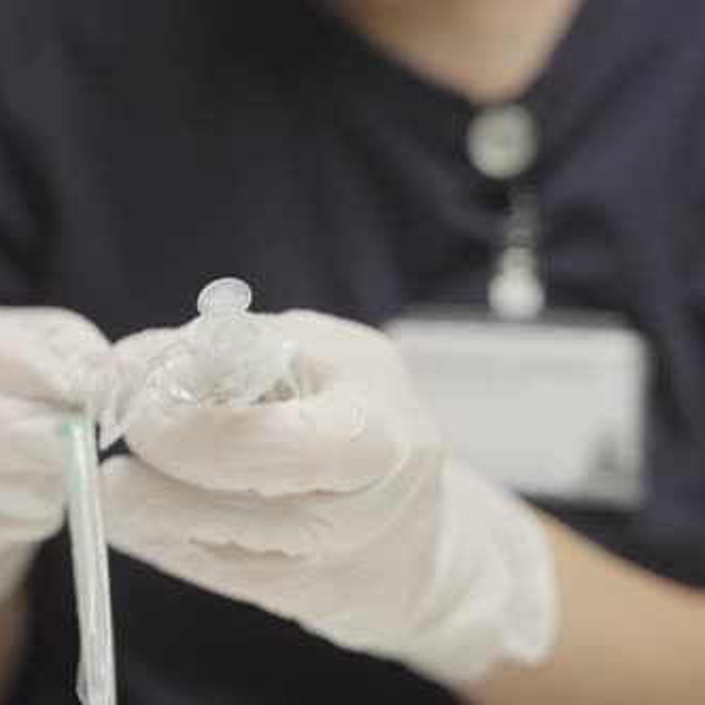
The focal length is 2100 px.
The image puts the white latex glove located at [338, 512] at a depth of 58.8 centimetres.
